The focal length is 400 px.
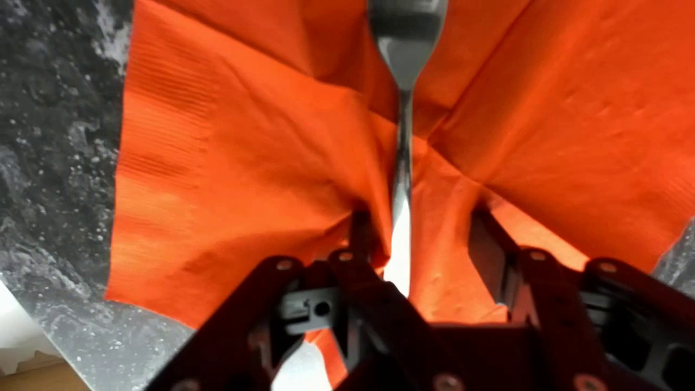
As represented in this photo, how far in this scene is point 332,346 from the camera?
19.3 cm

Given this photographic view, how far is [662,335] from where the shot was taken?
0.107 meters

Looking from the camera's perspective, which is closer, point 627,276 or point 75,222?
point 627,276

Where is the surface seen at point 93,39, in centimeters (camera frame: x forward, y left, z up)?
(13.4, 8.6, 5.3)

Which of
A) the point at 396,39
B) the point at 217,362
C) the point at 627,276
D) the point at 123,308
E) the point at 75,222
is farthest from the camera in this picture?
the point at 123,308

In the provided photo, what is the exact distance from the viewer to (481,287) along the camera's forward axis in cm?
18.6

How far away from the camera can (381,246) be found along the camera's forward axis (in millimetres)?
171

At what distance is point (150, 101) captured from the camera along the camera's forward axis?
14.3 cm

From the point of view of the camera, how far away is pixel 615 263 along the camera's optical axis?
4.70 inches

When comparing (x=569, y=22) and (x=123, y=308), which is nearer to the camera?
(x=569, y=22)

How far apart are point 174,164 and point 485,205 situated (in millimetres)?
126

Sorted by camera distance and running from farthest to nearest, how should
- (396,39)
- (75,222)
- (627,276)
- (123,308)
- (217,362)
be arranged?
(123,308) → (75,222) → (396,39) → (627,276) → (217,362)

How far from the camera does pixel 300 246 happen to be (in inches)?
6.81

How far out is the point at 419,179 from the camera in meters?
0.161

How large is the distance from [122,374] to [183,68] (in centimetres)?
16.1

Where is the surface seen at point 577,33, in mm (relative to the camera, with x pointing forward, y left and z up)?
(138, -79, 56)

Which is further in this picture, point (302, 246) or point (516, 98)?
point (302, 246)

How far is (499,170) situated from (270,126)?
3.62 inches

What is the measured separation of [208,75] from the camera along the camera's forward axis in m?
0.140

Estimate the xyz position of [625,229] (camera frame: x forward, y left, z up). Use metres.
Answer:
(0.174, -0.120, -0.014)

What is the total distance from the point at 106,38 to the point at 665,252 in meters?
0.241

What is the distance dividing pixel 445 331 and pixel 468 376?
0.067 feet

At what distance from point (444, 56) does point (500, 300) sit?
0.088m
